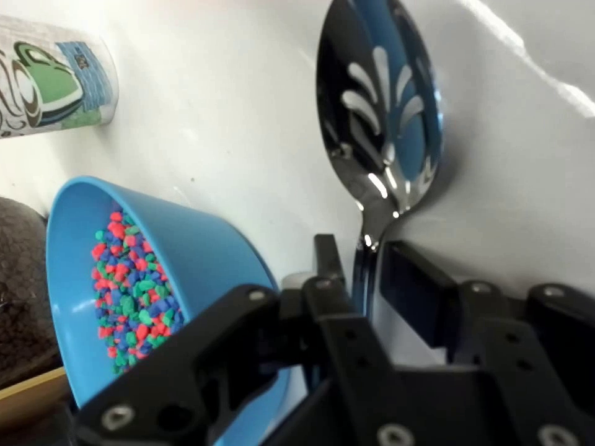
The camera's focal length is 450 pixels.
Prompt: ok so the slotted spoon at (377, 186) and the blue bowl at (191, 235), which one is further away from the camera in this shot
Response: the blue bowl

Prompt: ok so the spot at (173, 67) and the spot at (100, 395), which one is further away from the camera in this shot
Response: the spot at (173, 67)

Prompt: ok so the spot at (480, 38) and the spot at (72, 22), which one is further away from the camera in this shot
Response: the spot at (72, 22)

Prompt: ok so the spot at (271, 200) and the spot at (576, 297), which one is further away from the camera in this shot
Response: the spot at (271, 200)

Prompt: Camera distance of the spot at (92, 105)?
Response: about 29.5 centimeters

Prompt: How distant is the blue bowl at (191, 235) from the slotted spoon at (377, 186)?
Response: about 8.1 centimeters

